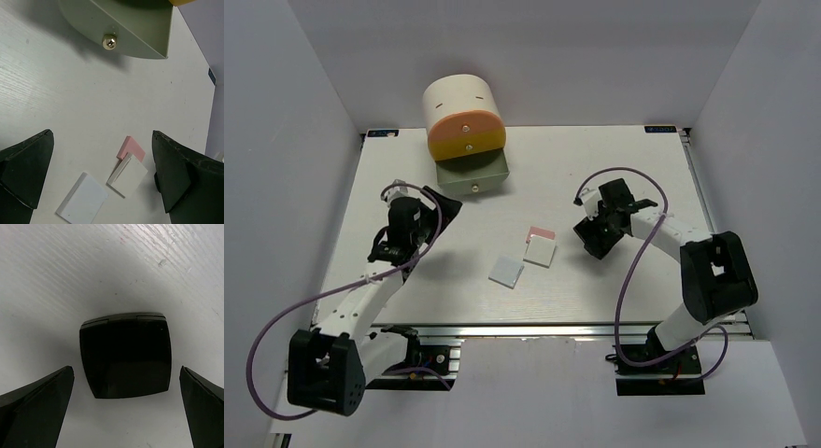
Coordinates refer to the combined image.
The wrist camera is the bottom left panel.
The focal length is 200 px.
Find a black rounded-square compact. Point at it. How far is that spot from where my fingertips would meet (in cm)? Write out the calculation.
Where the fingertips would meet: pixel (126, 370), depth ≈ 14.9 cm
Black rounded-square compact: pixel (125, 355), depth ≈ 14.7 cm
Forward = object depth − fingertip depth = 14.7 − 14.9 = -0.2 cm
Right of the fingertips ≈ 0.0 cm
Down from the fingertips ≈ -1.2 cm
Straight-line distance = √(forward² + right² + down²) = √((-0.2)² + 0.0² + (-1.2)²) = 1.2 cm
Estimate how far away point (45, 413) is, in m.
0.103
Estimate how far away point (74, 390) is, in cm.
18.3
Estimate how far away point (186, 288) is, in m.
0.147
